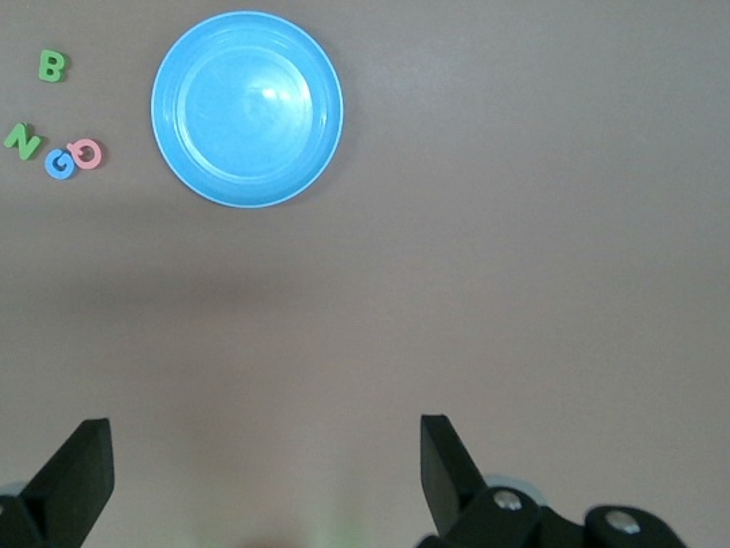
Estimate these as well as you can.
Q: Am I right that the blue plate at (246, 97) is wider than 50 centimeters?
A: nope
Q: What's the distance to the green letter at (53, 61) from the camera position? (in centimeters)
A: 54.9 centimeters, roughly.
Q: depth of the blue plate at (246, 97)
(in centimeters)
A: 55.4 centimeters.
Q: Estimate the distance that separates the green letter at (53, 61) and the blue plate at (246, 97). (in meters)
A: 0.208 meters
